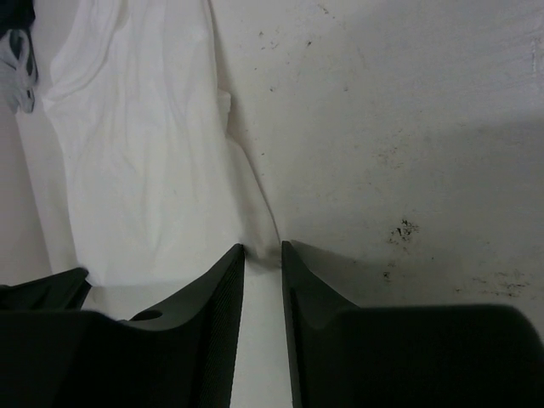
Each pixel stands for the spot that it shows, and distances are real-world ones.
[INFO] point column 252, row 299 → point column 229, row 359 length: 3.0 inches.
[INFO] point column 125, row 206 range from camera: 11.3 inches.
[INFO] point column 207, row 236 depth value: 7.9 inches.
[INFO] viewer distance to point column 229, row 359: 4.1 inches.
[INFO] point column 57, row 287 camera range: 14.2 inches.
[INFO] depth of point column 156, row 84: 8.2 inches.
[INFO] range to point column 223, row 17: 6.1 inches.
